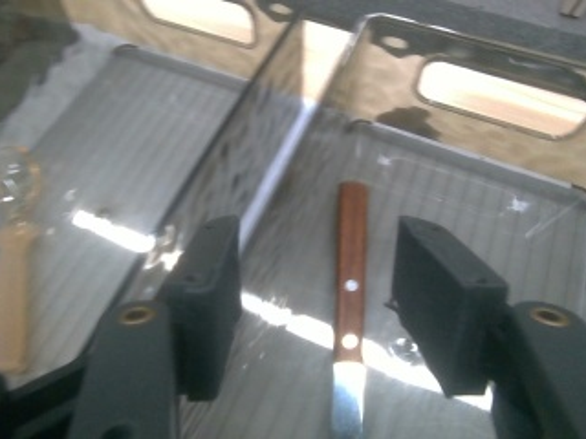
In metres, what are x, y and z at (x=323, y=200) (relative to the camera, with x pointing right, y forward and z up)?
(0.017, 0.233, 0.011)

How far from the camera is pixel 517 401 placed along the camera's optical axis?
0.205 ft

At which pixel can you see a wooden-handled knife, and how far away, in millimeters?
(350,266), 202 millimeters

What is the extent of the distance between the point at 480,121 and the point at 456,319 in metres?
0.18

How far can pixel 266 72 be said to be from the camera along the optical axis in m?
0.19

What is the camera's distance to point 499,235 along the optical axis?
0.739 ft

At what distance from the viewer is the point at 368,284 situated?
212mm

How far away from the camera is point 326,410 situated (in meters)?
0.19

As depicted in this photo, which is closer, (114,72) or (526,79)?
(526,79)

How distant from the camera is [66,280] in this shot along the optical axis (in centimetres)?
21.3

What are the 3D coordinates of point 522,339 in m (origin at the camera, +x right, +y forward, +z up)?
(0.036, 0.062, -0.019)

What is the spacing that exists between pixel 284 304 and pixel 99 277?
4.04 inches

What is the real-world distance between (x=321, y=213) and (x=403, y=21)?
10.7cm

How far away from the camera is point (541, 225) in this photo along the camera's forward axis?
0.23 m

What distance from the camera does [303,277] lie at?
213 millimetres

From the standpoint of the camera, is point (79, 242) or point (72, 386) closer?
point (72, 386)

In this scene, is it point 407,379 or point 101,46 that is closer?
point 407,379

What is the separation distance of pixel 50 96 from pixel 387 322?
9.99 inches
